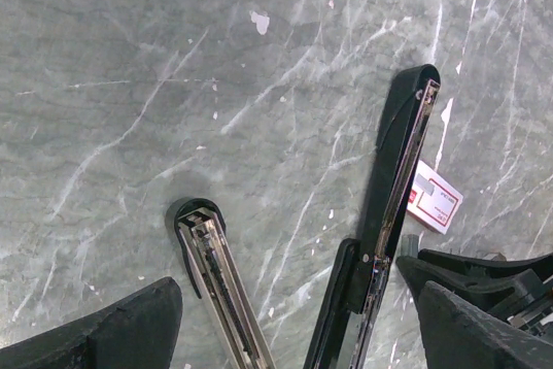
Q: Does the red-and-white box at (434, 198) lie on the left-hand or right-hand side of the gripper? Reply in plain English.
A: Looks like right.
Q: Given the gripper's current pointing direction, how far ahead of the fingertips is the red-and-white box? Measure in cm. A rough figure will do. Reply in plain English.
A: Roughly 17 cm ahead of the tips.
